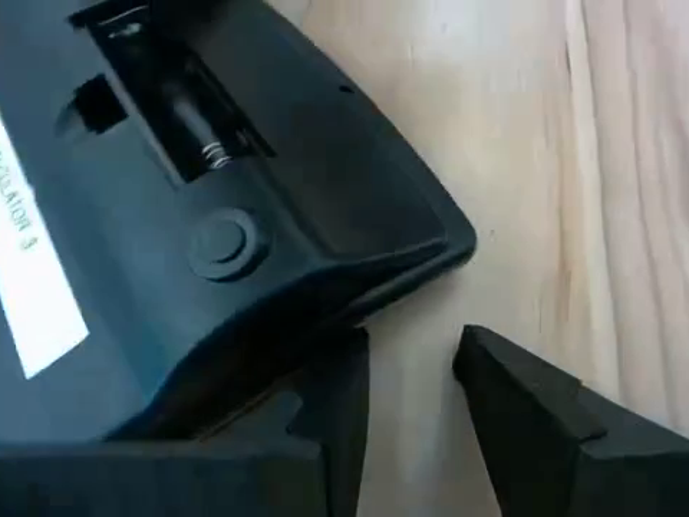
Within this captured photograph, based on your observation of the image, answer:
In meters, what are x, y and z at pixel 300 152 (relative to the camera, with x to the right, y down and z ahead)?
(-0.008, -0.019, 0.086)

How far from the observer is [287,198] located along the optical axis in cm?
7.4

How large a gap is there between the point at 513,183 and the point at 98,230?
96mm

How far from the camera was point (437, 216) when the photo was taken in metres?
0.093

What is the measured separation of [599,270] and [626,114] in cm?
5.5

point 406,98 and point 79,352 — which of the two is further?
point 406,98

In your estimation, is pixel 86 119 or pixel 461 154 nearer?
pixel 86 119

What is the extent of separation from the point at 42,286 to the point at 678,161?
154mm

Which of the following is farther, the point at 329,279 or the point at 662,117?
the point at 662,117

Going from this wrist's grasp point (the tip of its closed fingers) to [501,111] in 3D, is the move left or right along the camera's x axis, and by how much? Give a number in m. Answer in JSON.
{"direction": "right", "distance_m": 0.028}

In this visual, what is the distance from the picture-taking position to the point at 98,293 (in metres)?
0.073

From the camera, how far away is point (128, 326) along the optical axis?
0.228ft

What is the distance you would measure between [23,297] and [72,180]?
20mm

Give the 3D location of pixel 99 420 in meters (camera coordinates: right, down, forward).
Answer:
(-0.034, 0.023, 0.067)

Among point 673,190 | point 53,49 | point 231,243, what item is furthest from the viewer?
point 673,190

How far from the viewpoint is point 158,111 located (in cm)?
8.1

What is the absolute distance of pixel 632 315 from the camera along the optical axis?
4.17 inches

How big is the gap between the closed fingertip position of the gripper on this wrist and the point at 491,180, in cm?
4.8

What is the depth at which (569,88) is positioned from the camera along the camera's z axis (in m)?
0.136

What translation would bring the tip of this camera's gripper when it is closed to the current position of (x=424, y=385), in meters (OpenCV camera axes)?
(-0.001, 0.006, -0.012)

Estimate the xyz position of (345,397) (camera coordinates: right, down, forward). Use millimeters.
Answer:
(0, 21, 71)

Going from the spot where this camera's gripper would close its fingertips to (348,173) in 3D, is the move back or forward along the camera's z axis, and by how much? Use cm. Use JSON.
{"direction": "back", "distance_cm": 2.1}

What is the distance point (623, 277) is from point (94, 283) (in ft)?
0.372

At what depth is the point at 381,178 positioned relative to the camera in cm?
9.0

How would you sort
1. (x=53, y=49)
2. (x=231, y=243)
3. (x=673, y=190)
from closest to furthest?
(x=231, y=243) → (x=53, y=49) → (x=673, y=190)

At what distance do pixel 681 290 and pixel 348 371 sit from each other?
0.290 feet

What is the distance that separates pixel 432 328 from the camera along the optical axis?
0.332 feet
